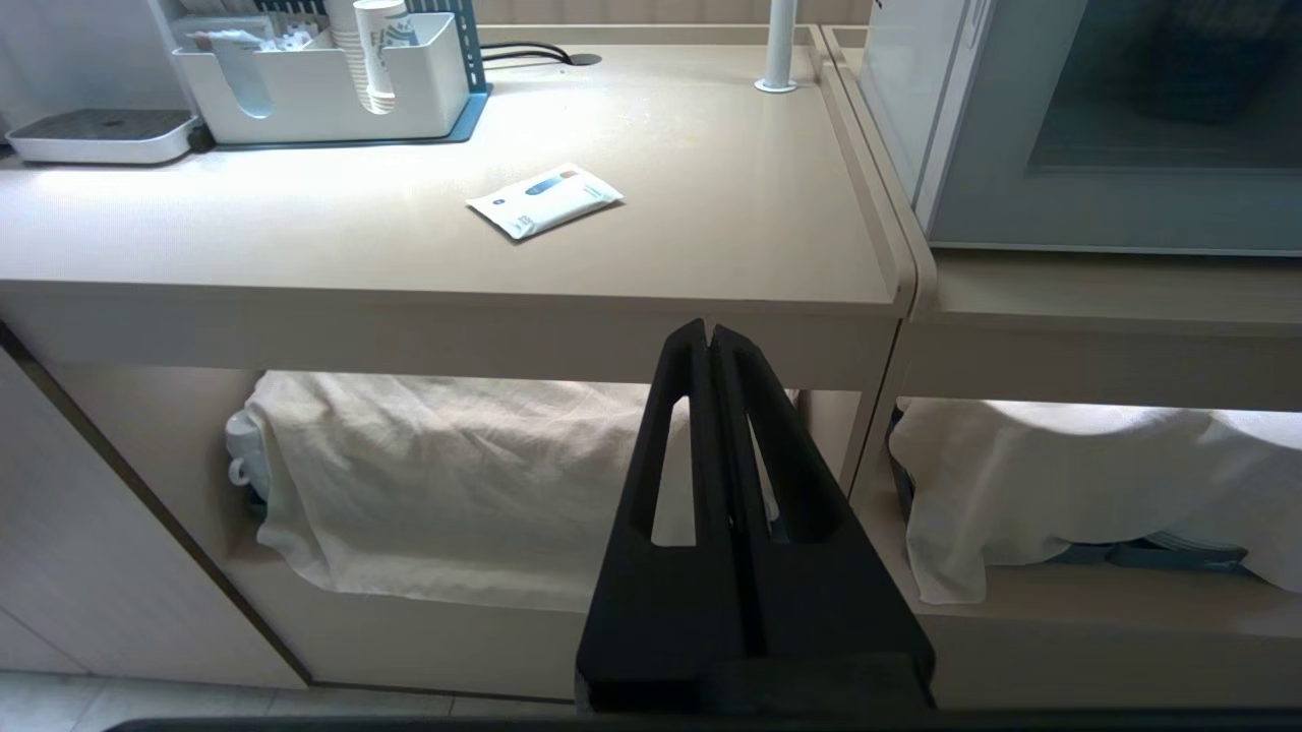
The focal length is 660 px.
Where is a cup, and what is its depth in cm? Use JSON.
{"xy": [387, 28], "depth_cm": 69.8}
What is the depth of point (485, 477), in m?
0.867
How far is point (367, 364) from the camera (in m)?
0.603
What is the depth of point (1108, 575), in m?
0.871
